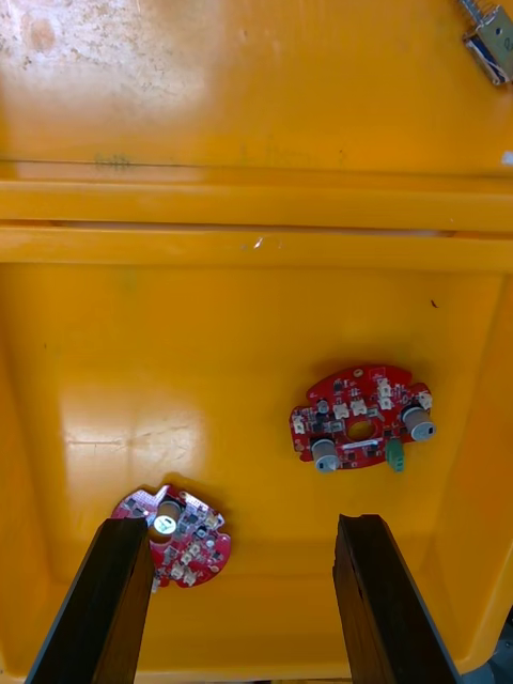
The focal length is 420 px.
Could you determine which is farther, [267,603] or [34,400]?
[267,603]

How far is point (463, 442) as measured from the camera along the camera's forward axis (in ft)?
0.96

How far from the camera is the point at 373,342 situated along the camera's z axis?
10.30 inches

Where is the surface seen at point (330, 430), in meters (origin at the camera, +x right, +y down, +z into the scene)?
(0.055, 0.064, 0.275)

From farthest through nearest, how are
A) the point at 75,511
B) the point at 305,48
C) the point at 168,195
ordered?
the point at 75,511 → the point at 305,48 → the point at 168,195

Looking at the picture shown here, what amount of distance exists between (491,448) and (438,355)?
0.07 meters

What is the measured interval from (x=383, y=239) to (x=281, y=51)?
108mm

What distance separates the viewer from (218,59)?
20.0cm

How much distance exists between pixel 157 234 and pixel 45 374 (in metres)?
0.14

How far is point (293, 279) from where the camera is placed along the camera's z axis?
9.58 inches

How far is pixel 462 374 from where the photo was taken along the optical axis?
0.27 metres

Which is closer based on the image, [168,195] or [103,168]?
[168,195]

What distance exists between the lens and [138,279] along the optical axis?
0.24m

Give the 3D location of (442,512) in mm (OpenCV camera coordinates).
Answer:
(150, 138, 316)

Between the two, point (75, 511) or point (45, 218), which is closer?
point (45, 218)

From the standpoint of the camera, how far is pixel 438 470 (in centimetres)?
30.5

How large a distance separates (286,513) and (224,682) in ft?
0.40

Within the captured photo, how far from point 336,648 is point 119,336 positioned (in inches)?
10.57

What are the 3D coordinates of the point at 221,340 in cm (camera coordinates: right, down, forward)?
(-1.5, 0.5, 25.6)

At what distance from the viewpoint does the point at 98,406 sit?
0.27 m

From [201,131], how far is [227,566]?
314 millimetres

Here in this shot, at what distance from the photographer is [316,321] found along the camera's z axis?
0.25 meters

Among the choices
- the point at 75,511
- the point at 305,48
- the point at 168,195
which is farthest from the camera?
the point at 75,511
